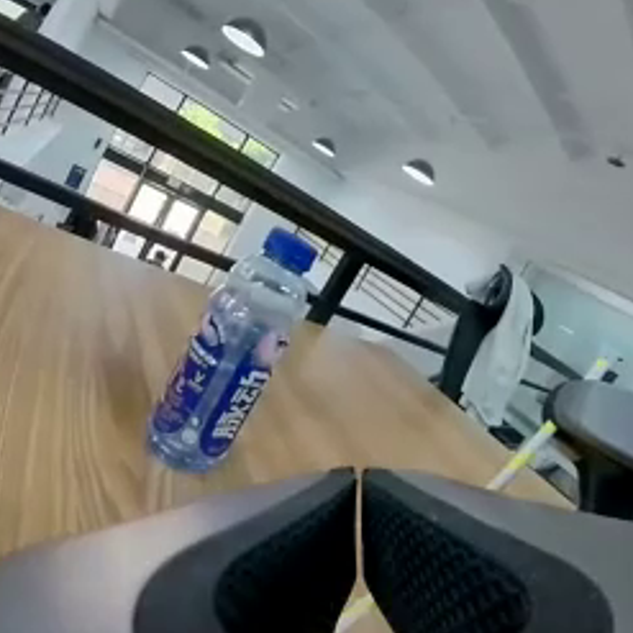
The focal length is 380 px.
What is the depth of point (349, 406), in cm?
61.3
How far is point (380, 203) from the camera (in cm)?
702.0
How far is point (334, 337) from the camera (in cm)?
94.4
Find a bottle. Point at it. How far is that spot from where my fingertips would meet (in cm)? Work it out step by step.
Where the fingertips would meet: at (381, 465), depth ≈ 11.0 cm
Bottle: at (219, 360), depth ≈ 26.6 cm
Ahead = object depth - fingertip depth = 26.6 - 11.0 = 15.6 cm
Right of the fingertips ≈ -10.5 cm
Down from the fingertips ≈ -0.2 cm
Total distance = √(ahead² + right² + down²) = √(15.6² + (-10.5)² + (-0.2)²) = 18.8 cm
